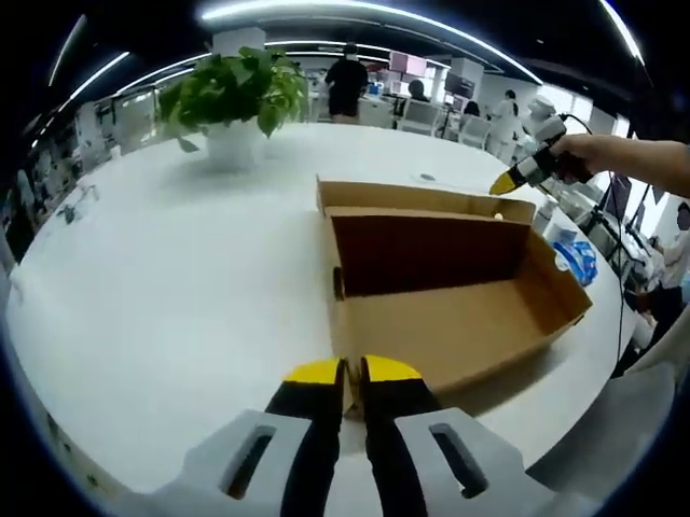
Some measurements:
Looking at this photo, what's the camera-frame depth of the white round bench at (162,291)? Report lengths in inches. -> Somewhere near 8 in.
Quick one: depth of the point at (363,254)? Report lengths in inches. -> Estimated at 9 in.
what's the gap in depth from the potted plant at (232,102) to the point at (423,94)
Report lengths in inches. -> 69 in.
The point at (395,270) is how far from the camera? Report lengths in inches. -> Maybe 10 in.
